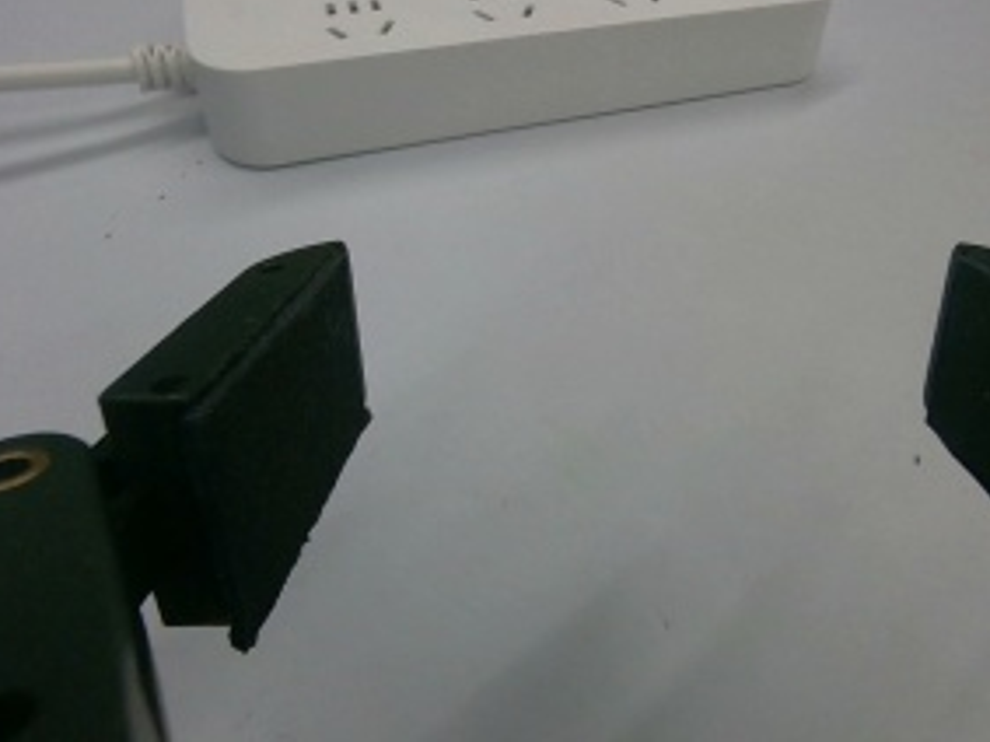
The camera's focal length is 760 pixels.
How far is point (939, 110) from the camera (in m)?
0.267
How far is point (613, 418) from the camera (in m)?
0.171
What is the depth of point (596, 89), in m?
0.238
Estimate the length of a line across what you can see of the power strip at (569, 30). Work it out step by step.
Real span ≈ 19.3 cm
Opposite edges: (193, 70), (826, 3)
Span in the image = sqrt((826 - 193)^2 + (70 - 3)^2) = 637 px
